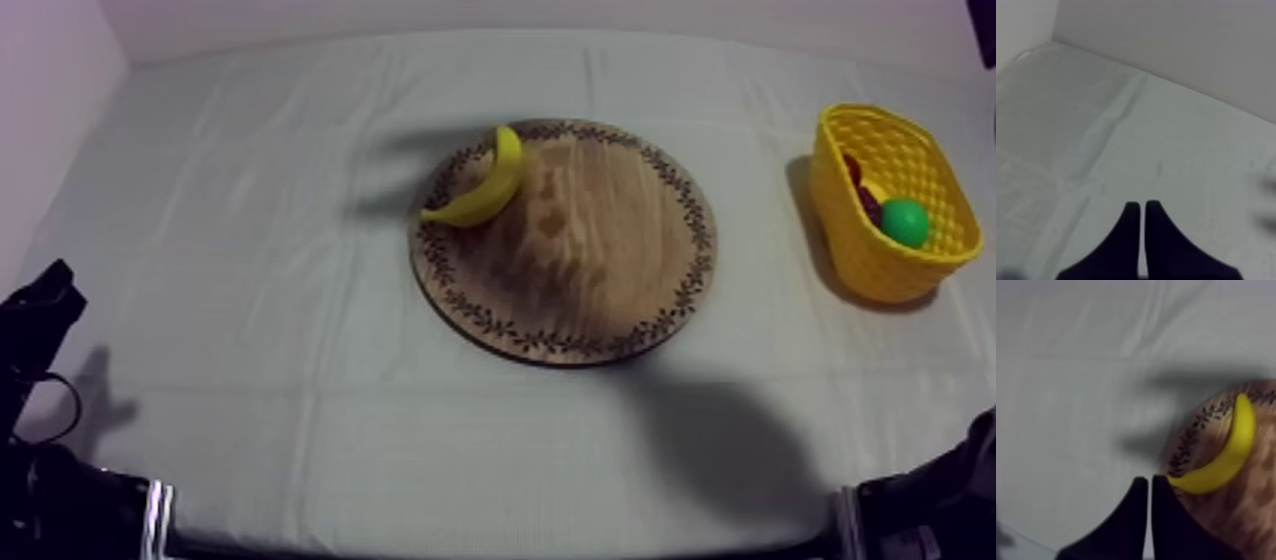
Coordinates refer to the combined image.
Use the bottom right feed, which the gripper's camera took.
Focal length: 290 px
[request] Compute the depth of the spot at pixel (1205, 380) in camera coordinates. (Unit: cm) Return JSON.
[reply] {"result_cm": 38.1}
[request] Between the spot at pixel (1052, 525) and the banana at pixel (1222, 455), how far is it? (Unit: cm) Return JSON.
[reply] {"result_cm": 30.7}
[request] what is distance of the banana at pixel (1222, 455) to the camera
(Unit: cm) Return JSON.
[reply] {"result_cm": 33.3}
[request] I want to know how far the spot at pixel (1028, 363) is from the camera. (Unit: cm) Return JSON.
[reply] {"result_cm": 50.5}
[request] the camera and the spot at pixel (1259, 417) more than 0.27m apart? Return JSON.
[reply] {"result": true}
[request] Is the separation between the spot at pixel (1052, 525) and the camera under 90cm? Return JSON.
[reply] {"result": true}
